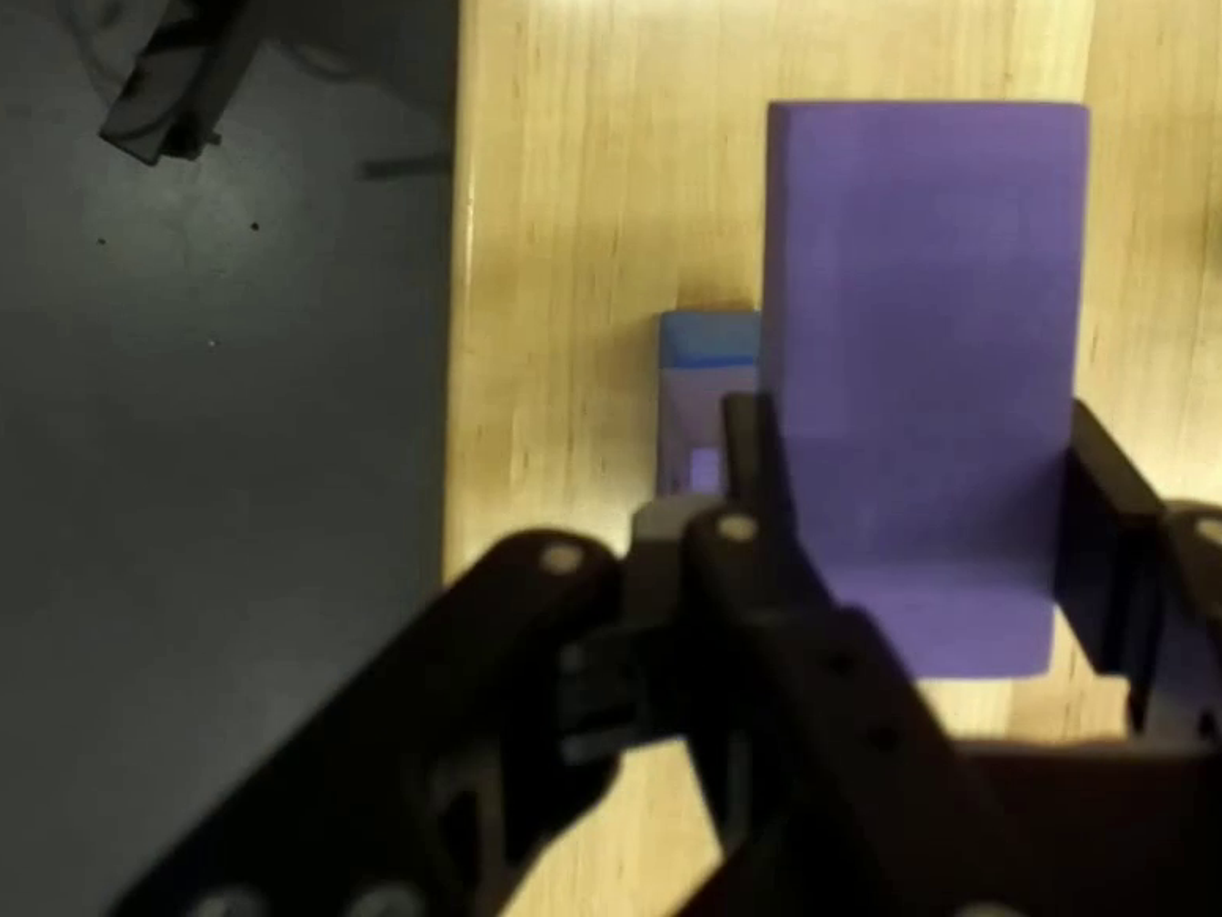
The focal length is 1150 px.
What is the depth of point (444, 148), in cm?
134.3
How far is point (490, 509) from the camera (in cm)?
39.5
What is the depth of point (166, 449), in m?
1.356
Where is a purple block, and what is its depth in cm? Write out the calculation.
Pixel: (923, 189)
Opposite edges: (762, 381), (1071, 392)
Size in the image = sqrt((1071 - 762)^2 + (392 - 381)^2) = 309 px
Real size: about 4.1 cm
Distance = focal length * real size / size in the image = 1150 * 4.1 / 309 = 15.3 cm
